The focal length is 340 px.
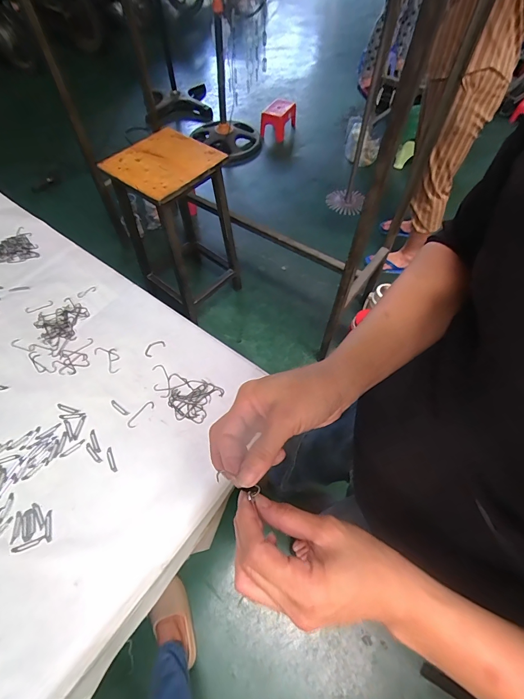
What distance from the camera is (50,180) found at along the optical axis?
2036 millimetres

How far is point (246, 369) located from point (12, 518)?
1.085ft

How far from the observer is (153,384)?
0.478 meters

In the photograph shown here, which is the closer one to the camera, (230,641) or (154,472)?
(154,472)

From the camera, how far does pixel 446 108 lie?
881 mm

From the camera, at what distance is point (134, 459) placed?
0.425 m

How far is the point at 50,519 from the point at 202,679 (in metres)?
0.831

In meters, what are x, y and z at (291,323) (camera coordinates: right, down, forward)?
(0.131, -0.119, 1.532)

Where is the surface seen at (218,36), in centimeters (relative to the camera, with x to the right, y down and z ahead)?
(-22.6, -164.0, 177.9)

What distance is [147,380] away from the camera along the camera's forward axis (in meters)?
0.483

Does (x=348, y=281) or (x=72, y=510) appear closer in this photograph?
(x=72, y=510)

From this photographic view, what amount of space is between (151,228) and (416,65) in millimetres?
1547

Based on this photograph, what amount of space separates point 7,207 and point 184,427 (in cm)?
62.1

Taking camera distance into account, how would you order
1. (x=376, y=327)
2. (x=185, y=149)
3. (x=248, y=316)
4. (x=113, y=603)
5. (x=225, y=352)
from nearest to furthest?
(x=376, y=327)
(x=113, y=603)
(x=225, y=352)
(x=185, y=149)
(x=248, y=316)

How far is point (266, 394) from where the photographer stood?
0.864 feet

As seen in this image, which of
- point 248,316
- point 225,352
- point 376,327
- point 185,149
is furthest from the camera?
point 248,316

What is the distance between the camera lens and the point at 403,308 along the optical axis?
30.0 cm

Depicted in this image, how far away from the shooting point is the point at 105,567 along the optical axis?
0.364 meters

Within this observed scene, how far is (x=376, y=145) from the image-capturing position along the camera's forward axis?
2.030 meters

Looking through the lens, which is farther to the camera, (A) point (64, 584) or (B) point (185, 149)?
(B) point (185, 149)

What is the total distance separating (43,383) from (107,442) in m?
0.142

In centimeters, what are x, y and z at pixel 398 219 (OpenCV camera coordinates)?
(44.9, -43.1, 114.0)

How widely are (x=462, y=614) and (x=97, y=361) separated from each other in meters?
0.487
